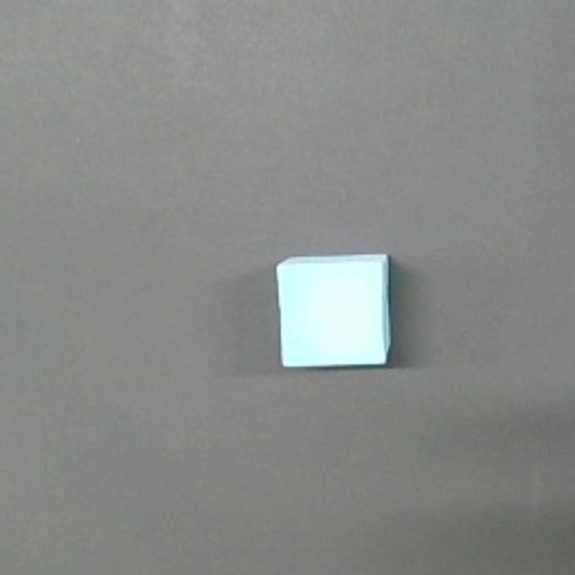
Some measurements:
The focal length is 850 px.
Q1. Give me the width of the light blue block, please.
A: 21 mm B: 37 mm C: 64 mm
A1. C

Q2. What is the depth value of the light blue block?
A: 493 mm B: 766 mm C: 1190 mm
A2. A

